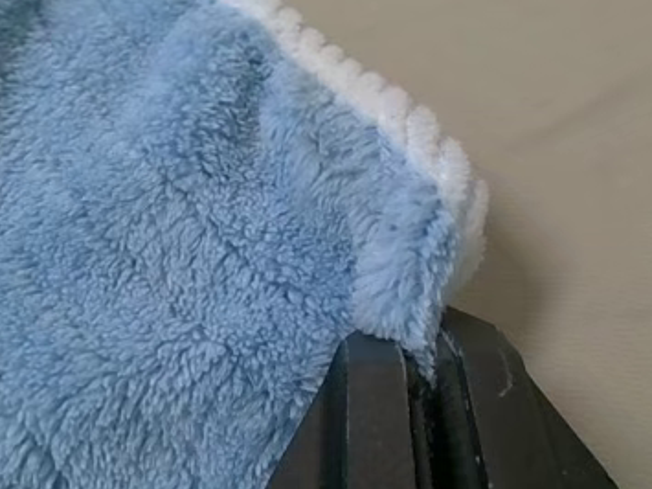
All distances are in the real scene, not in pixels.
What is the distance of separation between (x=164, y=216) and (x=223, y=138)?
0.015m

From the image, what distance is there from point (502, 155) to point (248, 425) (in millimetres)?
58

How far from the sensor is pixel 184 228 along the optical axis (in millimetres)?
104

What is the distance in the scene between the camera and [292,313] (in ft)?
0.314

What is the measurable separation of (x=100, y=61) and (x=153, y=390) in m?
0.058

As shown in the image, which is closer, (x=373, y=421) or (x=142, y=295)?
(x=373, y=421)

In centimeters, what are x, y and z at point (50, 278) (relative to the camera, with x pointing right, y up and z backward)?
(-3.9, -0.5, -10.3)

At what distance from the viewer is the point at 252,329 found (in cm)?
9.6

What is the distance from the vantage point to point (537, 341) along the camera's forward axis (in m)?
0.100

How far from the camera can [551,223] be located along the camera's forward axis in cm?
10.8

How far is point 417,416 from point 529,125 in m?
0.060

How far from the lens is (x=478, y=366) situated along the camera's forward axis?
0.074 m

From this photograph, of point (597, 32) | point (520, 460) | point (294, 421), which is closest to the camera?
point (520, 460)

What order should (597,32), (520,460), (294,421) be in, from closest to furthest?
(520,460)
(294,421)
(597,32)

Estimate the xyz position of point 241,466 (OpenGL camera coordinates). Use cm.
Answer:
(-1.0, -2.7, -8.8)

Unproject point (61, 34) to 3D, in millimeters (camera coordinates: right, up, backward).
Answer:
(-45, 35, -125)

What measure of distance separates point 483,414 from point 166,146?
0.214 feet

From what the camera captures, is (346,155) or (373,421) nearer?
(373,421)

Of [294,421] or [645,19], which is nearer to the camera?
[294,421]

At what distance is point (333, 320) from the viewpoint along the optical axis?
3.69 inches

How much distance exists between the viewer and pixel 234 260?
10.1 centimetres

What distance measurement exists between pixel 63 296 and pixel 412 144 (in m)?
0.052

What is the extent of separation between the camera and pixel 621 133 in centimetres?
11.5
